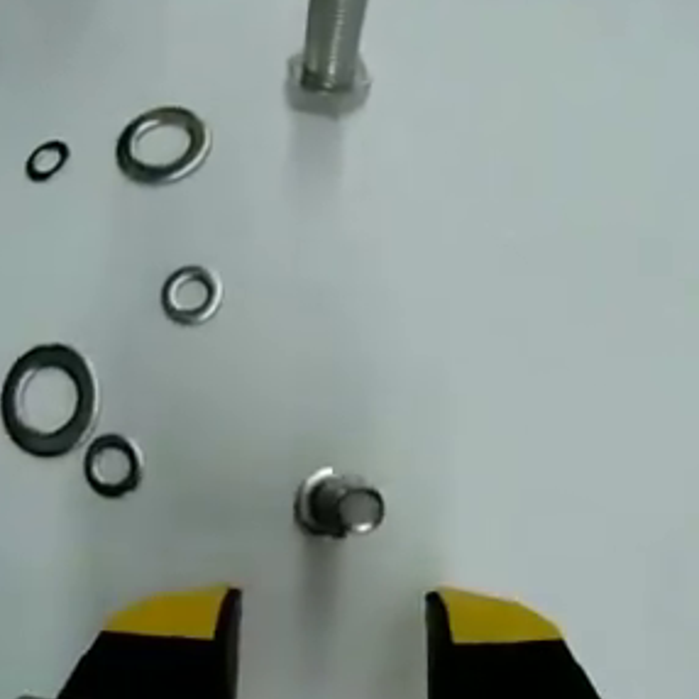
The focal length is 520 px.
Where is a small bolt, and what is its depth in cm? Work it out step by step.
Location: (338, 502)
Edge pixels: (296, 492), (378, 525)
Size in the image = sqrt((378 - 296)**2 + (525 - 492)**2) = 88 px
Actual size ~ 2.5 cm
Distance = focal length * actual size / size in the image = 520 * 2.5 / 88 = 14.8 cm
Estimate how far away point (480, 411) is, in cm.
15.6
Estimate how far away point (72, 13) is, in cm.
19.0
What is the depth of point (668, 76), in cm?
21.0
